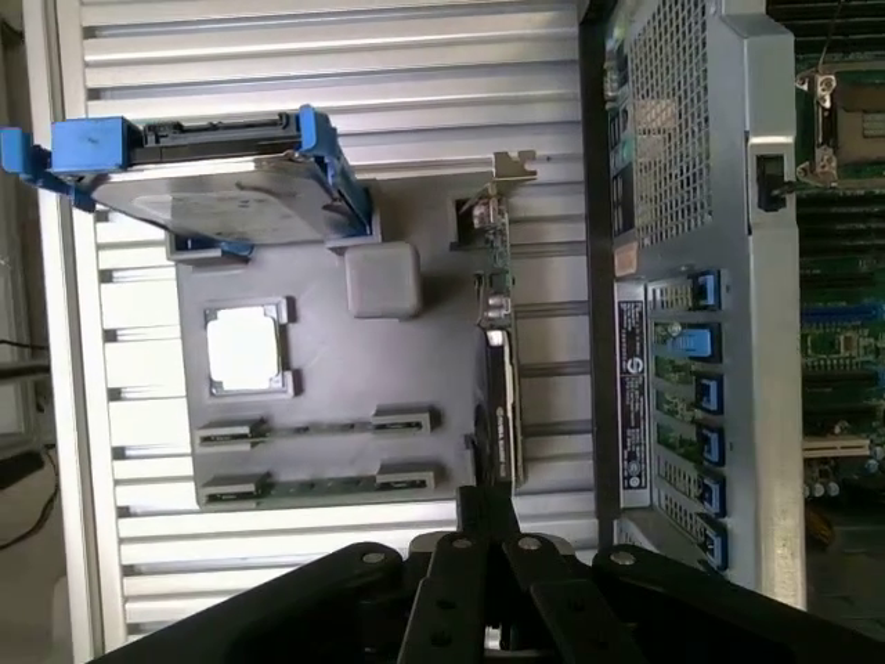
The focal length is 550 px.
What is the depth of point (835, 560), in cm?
27.5
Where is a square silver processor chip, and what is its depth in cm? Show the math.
Position in the image: (241, 332)
Opposite edges: (244, 306), (250, 391)
Size in the image = √((250 − 244)² + (391 − 306)²) = 85 px
Physical size ≈ 5.4 cm
Depth = focal length × physical size / size in the image = 550 × 5.4 / 85 = 34.9 cm
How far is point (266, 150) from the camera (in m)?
0.202
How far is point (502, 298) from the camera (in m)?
0.278
